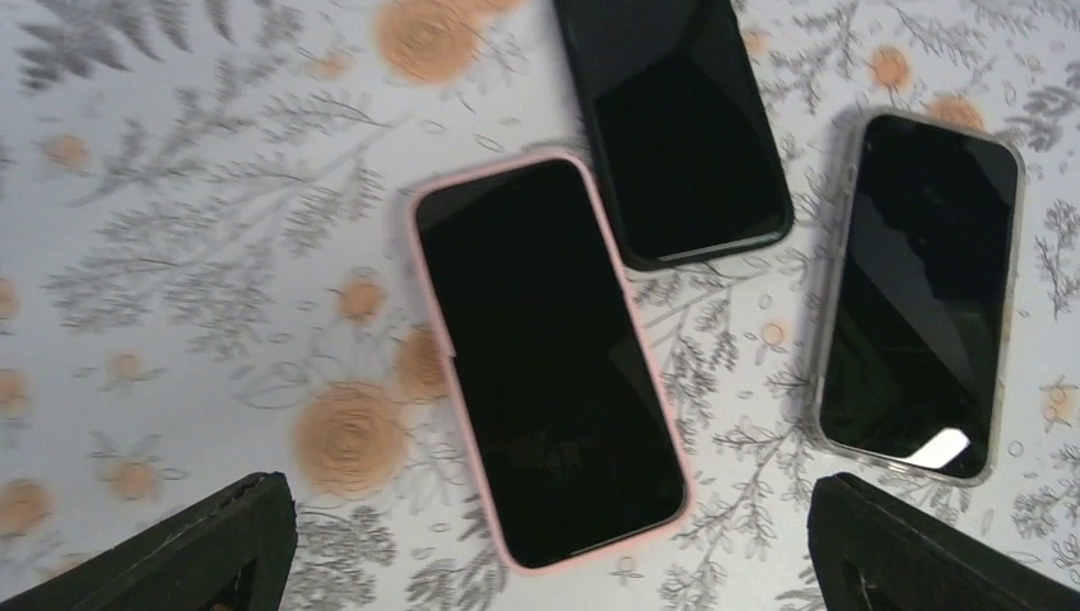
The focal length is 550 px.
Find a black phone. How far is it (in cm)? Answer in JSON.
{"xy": [688, 168], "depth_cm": 22.8}
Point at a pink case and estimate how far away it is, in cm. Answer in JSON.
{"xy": [553, 153], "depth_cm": 22.1}
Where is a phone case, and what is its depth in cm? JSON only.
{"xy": [852, 149], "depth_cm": 23.8}
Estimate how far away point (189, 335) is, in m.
0.209
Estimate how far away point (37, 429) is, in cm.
19.9
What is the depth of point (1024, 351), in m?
0.234
